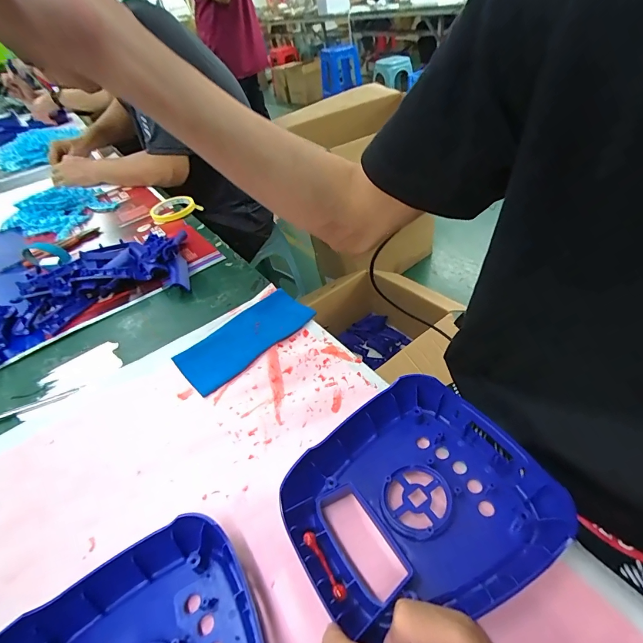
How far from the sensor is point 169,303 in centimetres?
57.0

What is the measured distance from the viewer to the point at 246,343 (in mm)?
446

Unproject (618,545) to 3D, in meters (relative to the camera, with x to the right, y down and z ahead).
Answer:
(0.268, 0.202, 0.298)

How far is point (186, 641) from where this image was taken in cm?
24.0

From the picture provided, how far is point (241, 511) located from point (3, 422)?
341 mm

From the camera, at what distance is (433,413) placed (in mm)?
334

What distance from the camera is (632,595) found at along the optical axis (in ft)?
0.700

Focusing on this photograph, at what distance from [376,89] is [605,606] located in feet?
5.695

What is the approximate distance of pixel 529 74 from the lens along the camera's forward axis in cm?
19.7

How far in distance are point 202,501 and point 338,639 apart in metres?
0.180

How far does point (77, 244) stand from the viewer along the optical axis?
2.508 feet

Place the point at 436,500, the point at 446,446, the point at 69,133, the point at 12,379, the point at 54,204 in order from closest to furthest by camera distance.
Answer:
the point at 436,500 → the point at 446,446 → the point at 12,379 → the point at 54,204 → the point at 69,133

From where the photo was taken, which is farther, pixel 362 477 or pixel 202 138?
pixel 362 477

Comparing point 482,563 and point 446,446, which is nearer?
point 482,563

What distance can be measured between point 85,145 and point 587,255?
131.3 centimetres

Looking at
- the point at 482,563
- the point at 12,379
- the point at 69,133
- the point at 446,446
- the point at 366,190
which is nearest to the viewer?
the point at 482,563

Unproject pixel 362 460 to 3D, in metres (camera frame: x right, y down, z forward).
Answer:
(0.038, 0.126, 0.315)

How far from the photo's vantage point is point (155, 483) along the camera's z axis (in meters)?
0.339

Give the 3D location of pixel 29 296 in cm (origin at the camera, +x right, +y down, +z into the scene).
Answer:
(-45.4, -3.6, 58.8)

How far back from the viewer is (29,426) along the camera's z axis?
0.421 m

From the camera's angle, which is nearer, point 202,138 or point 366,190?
point 202,138

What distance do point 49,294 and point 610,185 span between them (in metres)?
0.713

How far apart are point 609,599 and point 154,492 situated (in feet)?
1.196
